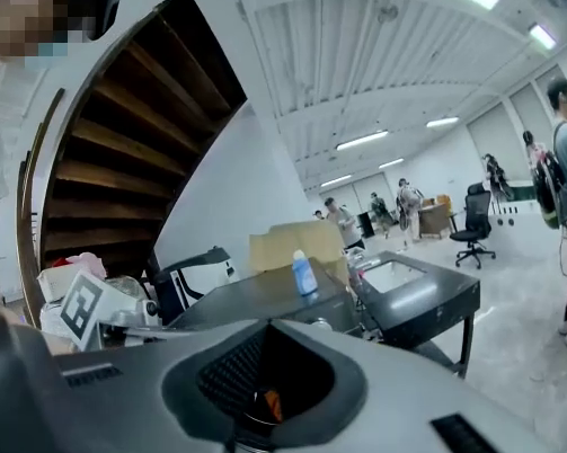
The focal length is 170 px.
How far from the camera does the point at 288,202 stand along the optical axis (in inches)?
62.13

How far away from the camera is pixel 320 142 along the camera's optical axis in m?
3.310

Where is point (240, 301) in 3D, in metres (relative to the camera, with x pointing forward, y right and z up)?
(0.515, -0.139, -0.246)

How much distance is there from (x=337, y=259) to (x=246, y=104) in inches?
70.06

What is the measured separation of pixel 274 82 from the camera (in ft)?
5.156

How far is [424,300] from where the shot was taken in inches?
21.92

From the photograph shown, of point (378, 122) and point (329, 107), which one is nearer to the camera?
point (329, 107)

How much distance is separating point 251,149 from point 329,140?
7.820 ft

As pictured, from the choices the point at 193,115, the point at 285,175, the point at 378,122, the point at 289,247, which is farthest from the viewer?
the point at 378,122

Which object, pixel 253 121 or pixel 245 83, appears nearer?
pixel 245 83

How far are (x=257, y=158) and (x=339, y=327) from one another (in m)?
1.568

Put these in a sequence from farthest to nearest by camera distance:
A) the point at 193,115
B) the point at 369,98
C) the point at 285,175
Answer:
the point at 369,98, the point at 285,175, the point at 193,115

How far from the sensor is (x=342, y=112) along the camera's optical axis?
2234 mm

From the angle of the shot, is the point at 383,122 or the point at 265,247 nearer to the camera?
the point at 265,247

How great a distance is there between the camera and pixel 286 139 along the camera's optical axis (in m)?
2.810

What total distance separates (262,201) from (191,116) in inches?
38.39

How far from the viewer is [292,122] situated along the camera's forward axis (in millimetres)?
2203

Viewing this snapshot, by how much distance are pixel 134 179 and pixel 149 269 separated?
3.835 feet

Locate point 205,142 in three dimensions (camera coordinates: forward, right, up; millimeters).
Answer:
(1531, -777, 862)

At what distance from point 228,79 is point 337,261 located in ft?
5.710

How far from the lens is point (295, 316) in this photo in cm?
33.5

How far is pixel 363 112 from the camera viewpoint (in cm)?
257.3

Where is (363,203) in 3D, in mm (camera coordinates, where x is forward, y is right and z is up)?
(4672, 2311, 678)
